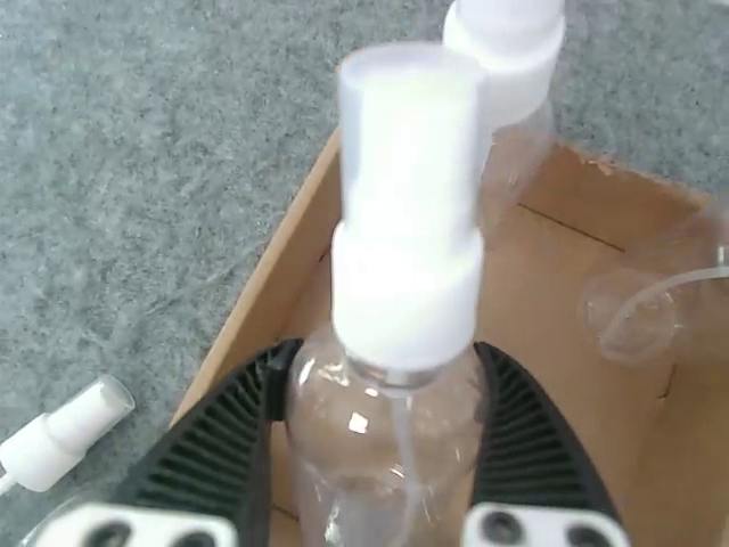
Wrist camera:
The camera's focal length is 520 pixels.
Q1. Need to know if the spot at pixel (x=62, y=357) is further from the camera than the cardboard box at pixel (x=270, y=285).
A1. Yep

Q2. How far would I have to move to get from the cardboard box at pixel (x=270, y=285) to the spot at pixel (x=164, y=484) in a straight line (centimeters)? Digits only.
A2. 10.7

Q3. Along the viewing direction, how far away is the spot at pixel (x=592, y=194) (centimeters)? Digits only.
A3. 21.0

